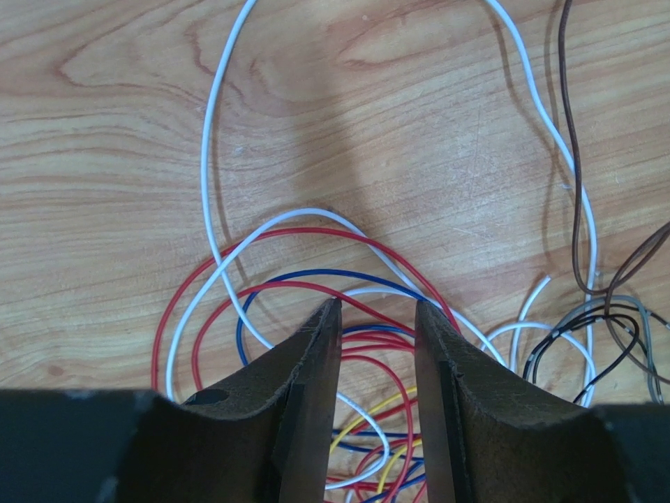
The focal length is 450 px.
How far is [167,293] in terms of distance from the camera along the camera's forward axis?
17.0 cm

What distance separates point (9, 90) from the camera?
0.473ft

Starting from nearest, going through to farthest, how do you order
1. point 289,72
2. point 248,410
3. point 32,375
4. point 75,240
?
1. point 248,410
2. point 289,72
3. point 75,240
4. point 32,375

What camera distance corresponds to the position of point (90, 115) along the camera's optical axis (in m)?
0.147

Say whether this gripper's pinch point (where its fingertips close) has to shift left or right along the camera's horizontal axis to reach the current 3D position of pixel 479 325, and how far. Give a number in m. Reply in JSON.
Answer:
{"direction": "right", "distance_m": 0.043}

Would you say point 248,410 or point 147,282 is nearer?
point 248,410

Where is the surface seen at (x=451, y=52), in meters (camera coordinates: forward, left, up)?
(0.138, -0.036, 0.062)

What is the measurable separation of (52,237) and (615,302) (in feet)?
0.691

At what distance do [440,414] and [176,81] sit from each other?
12.3 cm

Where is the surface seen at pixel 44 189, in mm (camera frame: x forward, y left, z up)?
(156, 94, 20)

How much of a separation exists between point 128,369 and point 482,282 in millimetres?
141

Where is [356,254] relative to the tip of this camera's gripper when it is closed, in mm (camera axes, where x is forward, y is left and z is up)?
(16, 6, 19)

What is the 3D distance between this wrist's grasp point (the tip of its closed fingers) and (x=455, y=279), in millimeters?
38

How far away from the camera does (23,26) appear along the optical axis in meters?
0.138

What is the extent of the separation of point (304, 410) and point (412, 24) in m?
0.117

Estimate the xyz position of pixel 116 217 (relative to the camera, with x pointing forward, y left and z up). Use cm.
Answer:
(15.9, 7.3, 1.1)

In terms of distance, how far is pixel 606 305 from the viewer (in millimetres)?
163

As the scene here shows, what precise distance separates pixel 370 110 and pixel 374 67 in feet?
0.042

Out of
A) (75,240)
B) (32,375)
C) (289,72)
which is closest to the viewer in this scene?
(289,72)

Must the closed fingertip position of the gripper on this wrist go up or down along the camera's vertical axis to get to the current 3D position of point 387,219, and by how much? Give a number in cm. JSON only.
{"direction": "up", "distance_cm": 3.2}

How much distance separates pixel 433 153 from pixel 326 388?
89 millimetres

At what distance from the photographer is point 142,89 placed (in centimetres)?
14.4

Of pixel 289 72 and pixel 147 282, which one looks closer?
pixel 289 72

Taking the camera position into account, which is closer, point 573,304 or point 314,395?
point 314,395

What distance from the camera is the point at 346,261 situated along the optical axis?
165 mm

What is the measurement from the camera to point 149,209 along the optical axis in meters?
0.158

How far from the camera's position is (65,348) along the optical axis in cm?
17.9
